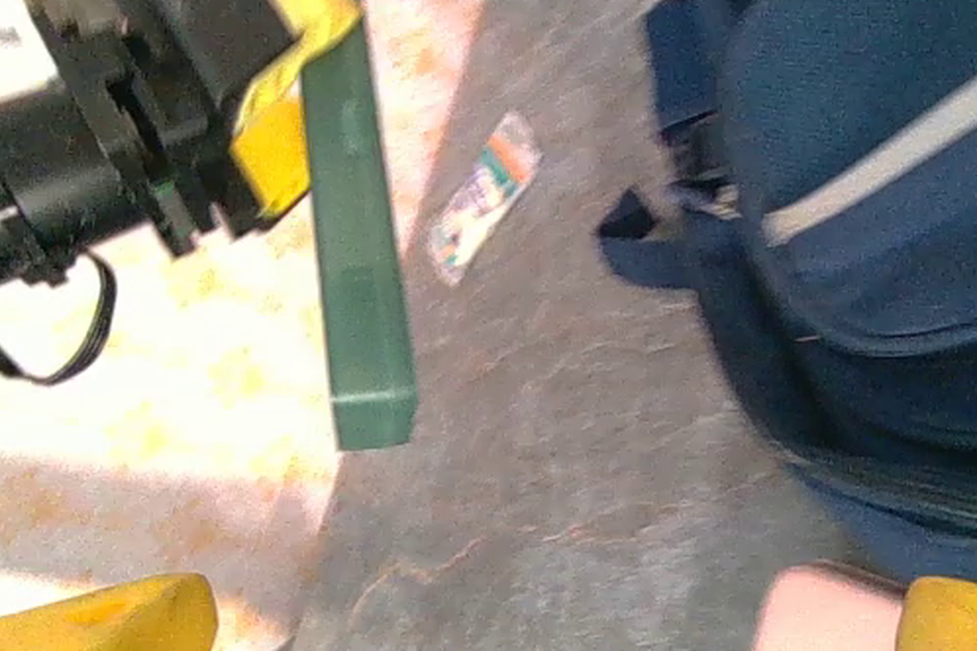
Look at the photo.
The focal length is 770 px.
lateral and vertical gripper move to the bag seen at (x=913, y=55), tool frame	right 0.099 m and up 0.047 m
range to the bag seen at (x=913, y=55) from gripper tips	0.191 m
